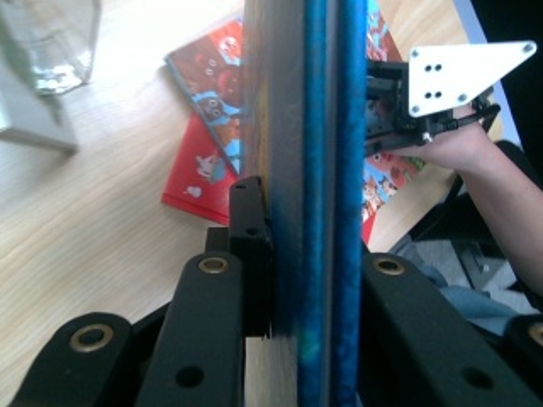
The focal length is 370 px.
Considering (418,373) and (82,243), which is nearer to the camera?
(418,373)

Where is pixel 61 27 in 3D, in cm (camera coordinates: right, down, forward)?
(-18.0, -15.1, 30.1)

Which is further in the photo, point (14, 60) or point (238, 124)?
point (238, 124)

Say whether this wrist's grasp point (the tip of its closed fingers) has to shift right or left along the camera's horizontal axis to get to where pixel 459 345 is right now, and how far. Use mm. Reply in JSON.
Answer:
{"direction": "right", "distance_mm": 27}

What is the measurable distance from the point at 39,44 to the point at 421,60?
0.307 metres

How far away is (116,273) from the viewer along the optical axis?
0.321 meters

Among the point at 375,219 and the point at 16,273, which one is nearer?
the point at 16,273

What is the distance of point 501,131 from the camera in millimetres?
586

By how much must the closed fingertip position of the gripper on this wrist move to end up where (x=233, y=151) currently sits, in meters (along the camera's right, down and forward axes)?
(-0.038, -0.052, 0.243)

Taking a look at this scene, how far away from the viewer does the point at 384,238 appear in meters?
0.477

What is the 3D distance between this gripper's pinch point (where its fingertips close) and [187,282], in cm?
4.7

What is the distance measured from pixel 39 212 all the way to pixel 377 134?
12.10 inches

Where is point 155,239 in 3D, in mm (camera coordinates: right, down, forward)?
(-109, 34, 338)

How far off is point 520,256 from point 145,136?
1.409 feet

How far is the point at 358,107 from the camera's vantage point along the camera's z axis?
5.7cm

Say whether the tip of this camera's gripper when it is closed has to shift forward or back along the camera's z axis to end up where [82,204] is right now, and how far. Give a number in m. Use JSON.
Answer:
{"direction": "forward", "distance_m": 0.195}

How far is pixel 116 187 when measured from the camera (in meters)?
0.321

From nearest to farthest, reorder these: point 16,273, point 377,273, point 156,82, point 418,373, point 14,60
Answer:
point 418,373, point 377,273, point 14,60, point 16,273, point 156,82

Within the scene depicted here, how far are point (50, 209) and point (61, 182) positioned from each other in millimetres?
25

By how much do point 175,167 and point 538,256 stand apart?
1.318ft

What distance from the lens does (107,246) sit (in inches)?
12.48

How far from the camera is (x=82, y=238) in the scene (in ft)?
1.007

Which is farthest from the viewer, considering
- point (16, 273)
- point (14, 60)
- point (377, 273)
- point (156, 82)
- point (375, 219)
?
point (375, 219)

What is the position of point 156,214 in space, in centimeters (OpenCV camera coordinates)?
(-10.8, 1.0, 33.8)

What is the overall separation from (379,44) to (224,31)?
0.199 m

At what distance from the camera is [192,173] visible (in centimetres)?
34.5

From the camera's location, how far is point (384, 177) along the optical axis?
1.474 ft
